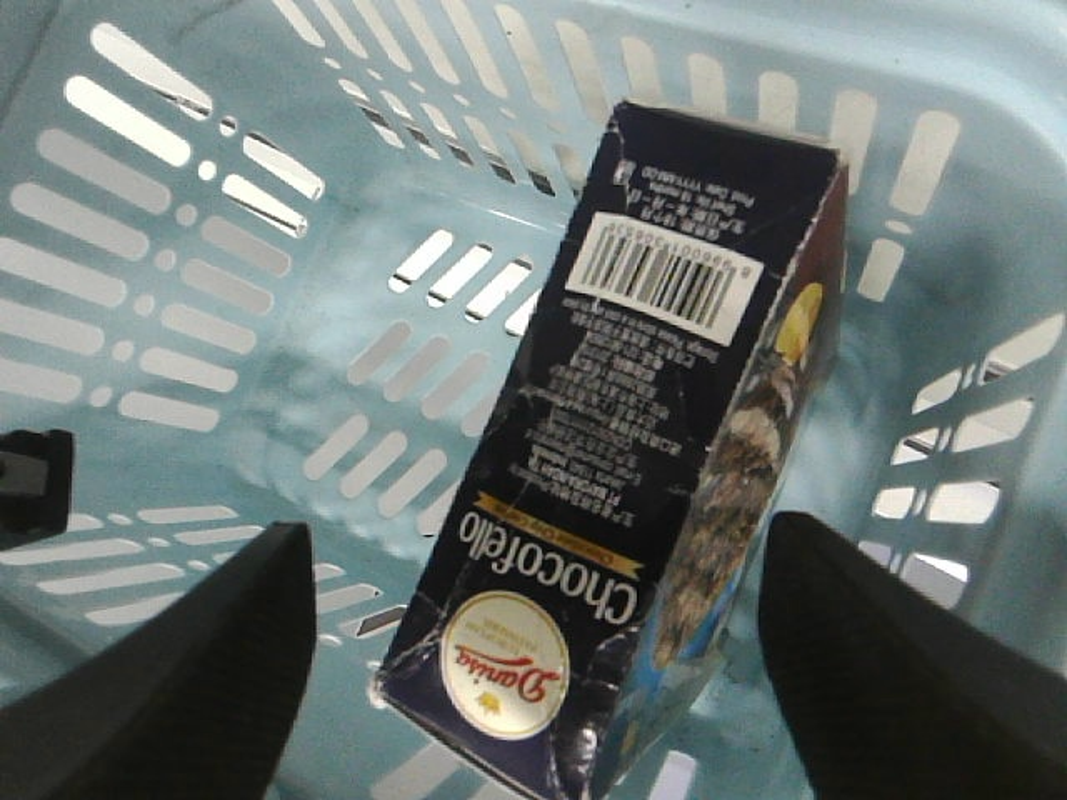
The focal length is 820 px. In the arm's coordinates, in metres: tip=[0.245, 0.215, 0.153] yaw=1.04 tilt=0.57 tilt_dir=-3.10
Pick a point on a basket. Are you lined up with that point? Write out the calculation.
Basket: at (287, 212)
Going straight down, the gripper lands at: (557, 567)
Offset right in the image ≈ -0.153 m
Offset up in the image ≈ 0.112 m
Image right, in the arm's axes = (cos(yaw), sin(yaw)) = (cos(1.04), sin(1.04)) = (0.506, 0.862)
Image up, in the arm's axes = (-sin(yaw), cos(yaw)) = (-0.862, 0.506)
Move = offset right · image right + offset up · image up = -0.153 · (0.506, 0.862) + 0.112 · (-0.862, 0.506) = (-0.174, -0.075) m
New position = tip + move = (0.245, 0.215) + (-0.174, -0.075) = (0.071, 0.140) m
Length of the move = √((-0.174)² + (-0.075)²) = 0.189 m
Lined up (within 0.02 m)? 0.189 ≥ 0.02, so no
